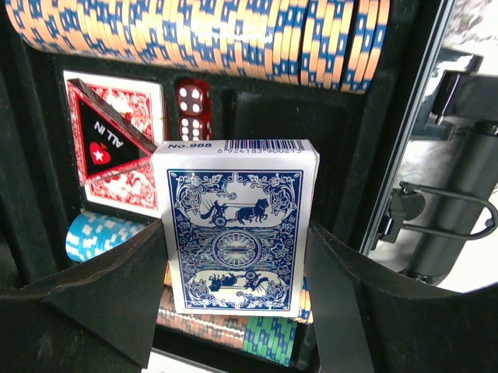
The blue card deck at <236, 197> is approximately 62 mm in width.
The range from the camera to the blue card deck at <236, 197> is 125 mm.
